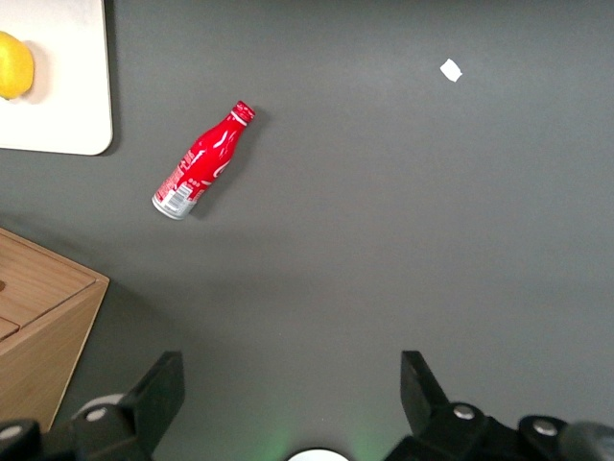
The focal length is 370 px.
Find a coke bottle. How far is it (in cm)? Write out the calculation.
Location: (207, 157)
Edges: (163, 212), (249, 106)
Apparent size = √((249 − 163)² + (212 − 106)²) = 136 px
Actual size ≈ 18.6 cm
Depth = focal length × actual size ÷ apparent size = 370 × 18.6 ÷ 136 = 50.6 cm
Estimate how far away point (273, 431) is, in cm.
66.1
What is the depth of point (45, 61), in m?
0.51
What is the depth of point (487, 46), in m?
0.49
